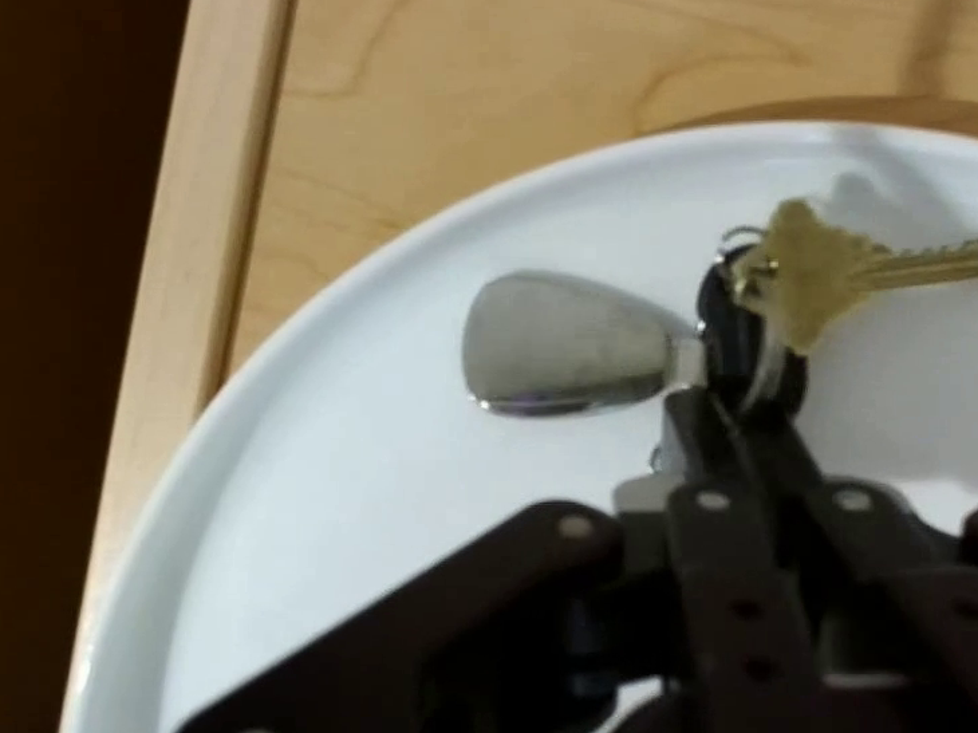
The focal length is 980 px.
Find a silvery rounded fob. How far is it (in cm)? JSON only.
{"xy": [564, 346], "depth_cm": 17.8}
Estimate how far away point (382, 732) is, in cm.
8.8
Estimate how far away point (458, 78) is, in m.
0.189
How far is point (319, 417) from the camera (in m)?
0.181
